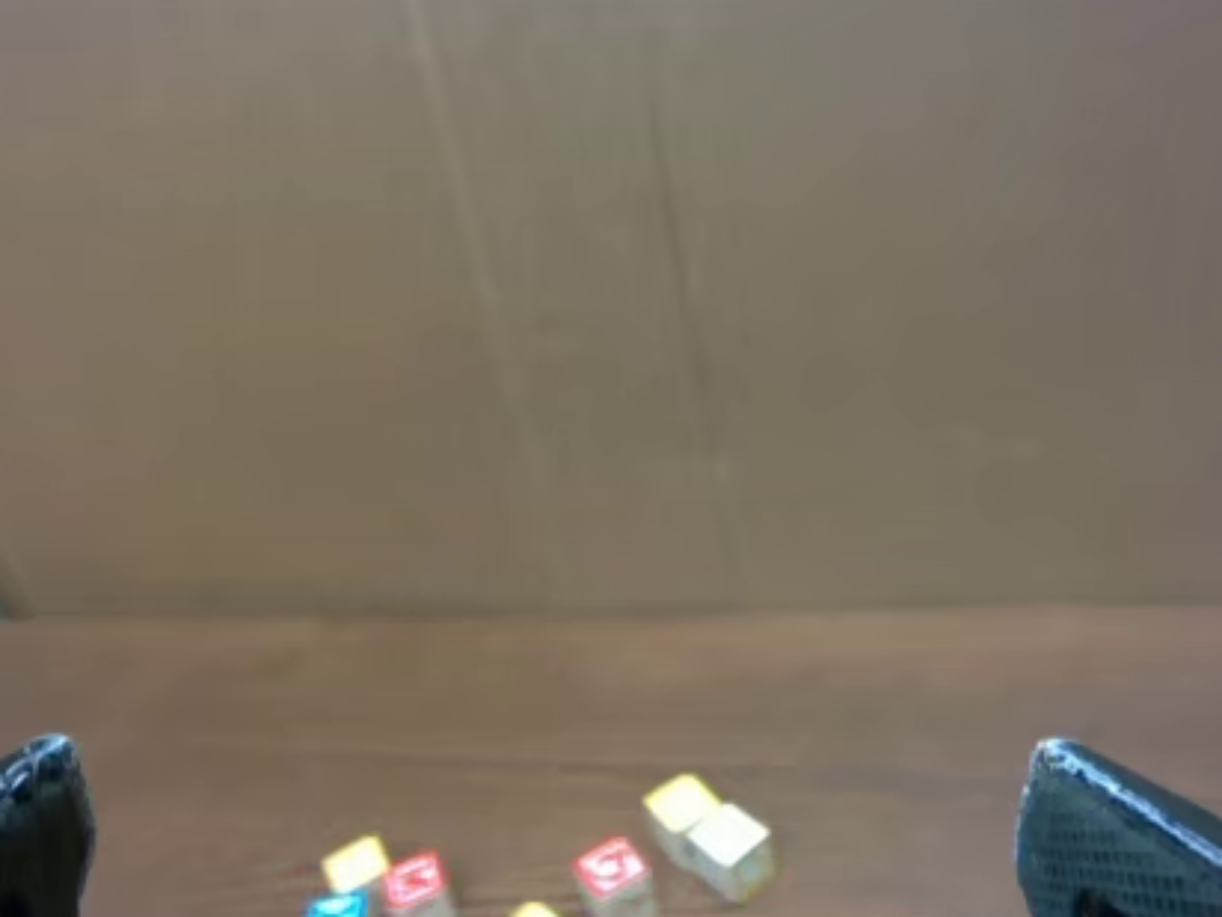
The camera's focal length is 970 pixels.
Question: From the camera, how far is the whitish block at column 731, row 835?
Answer: 19.3 in

Question: i wonder if the whitish block at column 731, row 835 is wider than 3 in
Return a boolean.
Answer: False

